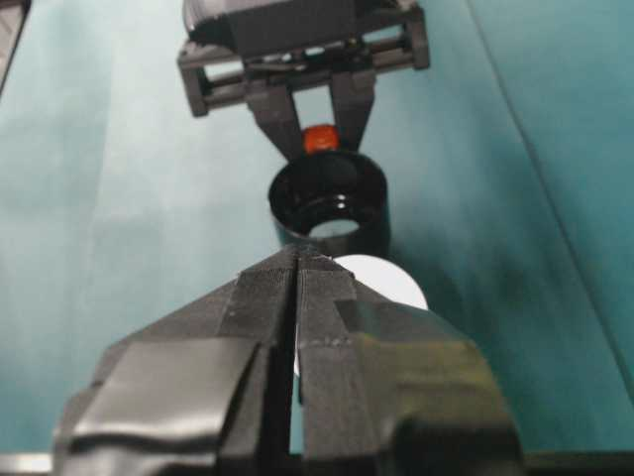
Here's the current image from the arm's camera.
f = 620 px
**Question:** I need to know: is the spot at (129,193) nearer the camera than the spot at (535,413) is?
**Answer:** no

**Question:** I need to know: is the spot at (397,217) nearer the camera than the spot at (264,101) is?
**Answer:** no

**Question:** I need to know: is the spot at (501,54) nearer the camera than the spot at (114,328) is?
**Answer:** no

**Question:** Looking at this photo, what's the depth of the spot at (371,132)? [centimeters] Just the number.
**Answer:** 49.4

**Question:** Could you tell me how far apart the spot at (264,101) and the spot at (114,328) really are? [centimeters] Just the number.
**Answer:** 19.2

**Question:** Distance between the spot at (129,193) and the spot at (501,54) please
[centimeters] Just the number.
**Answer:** 33.1

